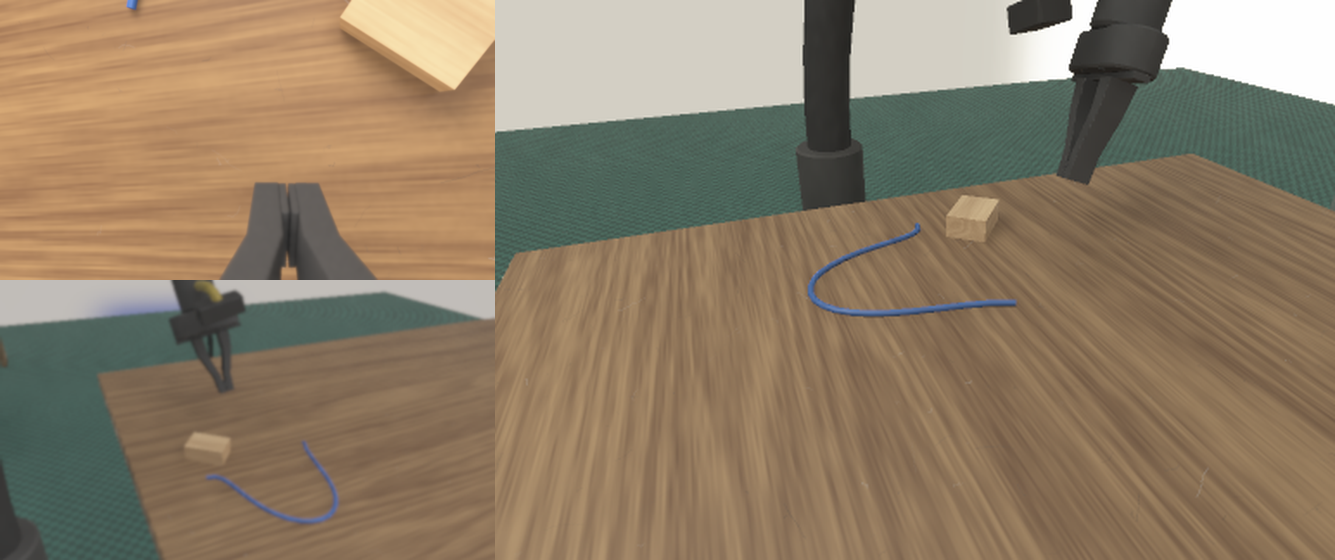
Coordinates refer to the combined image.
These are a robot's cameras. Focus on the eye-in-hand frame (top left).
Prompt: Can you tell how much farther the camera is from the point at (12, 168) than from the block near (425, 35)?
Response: 8.7 centimeters

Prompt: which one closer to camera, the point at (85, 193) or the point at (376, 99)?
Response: the point at (376, 99)

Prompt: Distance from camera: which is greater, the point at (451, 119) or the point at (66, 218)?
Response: the point at (66, 218)

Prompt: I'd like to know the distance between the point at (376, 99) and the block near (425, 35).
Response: 3.8 centimeters

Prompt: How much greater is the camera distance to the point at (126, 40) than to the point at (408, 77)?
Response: 3.4 centimeters

